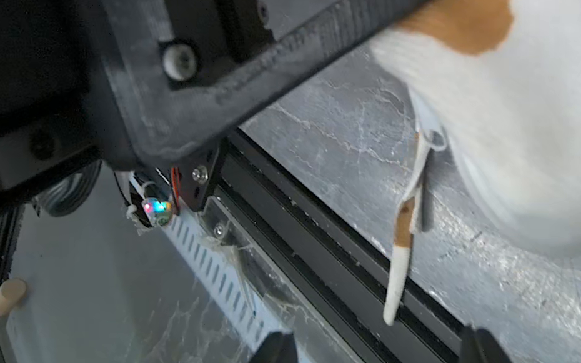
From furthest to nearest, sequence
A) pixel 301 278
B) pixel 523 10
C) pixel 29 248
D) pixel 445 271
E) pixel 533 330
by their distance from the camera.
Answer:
pixel 29 248 → pixel 301 278 → pixel 445 271 → pixel 533 330 → pixel 523 10

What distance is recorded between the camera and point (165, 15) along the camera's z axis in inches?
3.48

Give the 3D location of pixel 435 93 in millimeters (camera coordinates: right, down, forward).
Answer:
(31, -17, 84)

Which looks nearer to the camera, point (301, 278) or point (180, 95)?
point (180, 95)

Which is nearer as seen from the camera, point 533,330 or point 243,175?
point 533,330

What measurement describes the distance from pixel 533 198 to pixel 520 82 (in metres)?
0.022

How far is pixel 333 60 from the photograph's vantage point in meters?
0.087

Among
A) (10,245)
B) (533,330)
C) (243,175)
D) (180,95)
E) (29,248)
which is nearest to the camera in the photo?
(180,95)

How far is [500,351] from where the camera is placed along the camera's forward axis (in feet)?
0.272

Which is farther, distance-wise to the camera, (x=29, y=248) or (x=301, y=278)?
(x=29, y=248)

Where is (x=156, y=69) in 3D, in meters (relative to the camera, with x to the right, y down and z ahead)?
(-0.027, -0.022, 0.092)

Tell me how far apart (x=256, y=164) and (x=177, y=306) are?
0.165m

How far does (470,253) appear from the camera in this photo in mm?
232

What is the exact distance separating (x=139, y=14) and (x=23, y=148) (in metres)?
0.034

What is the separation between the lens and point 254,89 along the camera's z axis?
92mm

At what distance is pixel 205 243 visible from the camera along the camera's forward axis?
1.357 ft

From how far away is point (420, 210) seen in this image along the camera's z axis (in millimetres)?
253

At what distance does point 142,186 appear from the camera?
0.491 metres

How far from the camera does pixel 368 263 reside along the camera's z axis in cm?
28.3

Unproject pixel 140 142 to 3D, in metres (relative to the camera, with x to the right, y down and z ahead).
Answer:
(-0.031, -0.009, 0.099)

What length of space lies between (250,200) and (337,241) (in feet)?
0.316

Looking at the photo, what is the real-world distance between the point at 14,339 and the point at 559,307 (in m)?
0.803

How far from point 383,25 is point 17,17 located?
0.225 ft
